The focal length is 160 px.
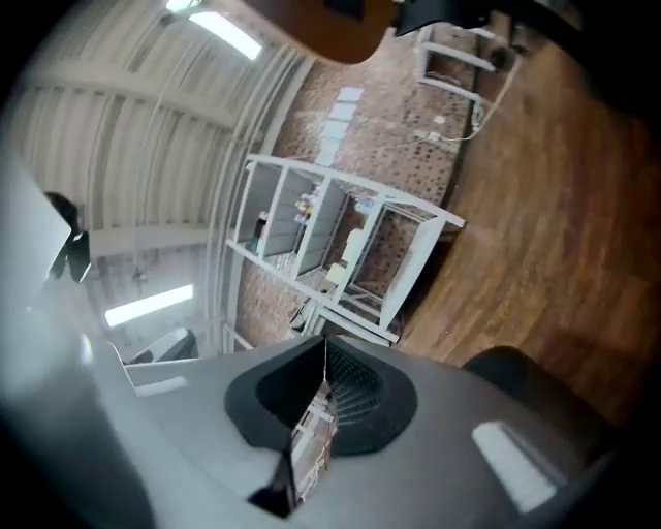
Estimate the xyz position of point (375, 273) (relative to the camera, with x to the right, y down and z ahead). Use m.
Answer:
(0.474, 0.126, 1.616)

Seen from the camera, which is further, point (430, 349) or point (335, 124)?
point (335, 124)

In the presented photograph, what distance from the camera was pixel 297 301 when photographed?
201.9cm

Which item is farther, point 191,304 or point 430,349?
point 191,304

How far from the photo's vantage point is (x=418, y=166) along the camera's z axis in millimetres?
1256

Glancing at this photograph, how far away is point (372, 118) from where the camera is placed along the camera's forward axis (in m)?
1.29

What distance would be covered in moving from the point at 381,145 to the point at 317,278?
64.60 inches

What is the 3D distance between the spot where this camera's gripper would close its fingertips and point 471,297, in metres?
0.69

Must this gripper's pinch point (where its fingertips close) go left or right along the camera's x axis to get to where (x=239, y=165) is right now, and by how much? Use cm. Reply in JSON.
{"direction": "left", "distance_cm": 119.1}

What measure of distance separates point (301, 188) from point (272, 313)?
182.9 centimetres

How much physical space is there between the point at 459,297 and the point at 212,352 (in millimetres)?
4383

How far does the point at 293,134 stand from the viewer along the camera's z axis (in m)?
1.64

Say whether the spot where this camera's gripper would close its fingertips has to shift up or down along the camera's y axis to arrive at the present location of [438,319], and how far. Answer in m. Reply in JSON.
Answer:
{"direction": "down", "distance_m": 0.243}

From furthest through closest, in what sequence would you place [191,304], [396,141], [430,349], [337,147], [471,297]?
[191,304]
[337,147]
[396,141]
[430,349]
[471,297]

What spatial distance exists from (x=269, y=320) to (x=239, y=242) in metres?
1.39

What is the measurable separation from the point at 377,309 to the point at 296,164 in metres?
1.60

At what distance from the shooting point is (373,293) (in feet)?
5.44

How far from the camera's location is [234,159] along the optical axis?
1.76 m

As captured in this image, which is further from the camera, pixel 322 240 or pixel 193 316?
pixel 193 316

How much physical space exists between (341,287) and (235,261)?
2086 millimetres

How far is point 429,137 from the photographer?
1143mm

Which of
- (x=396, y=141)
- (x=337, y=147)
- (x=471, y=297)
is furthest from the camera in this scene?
(x=337, y=147)

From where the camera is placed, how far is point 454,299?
1.991ft

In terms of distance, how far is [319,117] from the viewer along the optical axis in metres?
1.48

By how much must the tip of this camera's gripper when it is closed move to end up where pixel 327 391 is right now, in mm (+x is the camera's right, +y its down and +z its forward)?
(-38, 2097, 2051)

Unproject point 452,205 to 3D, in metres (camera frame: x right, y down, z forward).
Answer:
(1.055, -0.486, 1.107)

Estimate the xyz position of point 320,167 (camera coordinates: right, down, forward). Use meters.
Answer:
(-0.074, -0.692, 1.057)
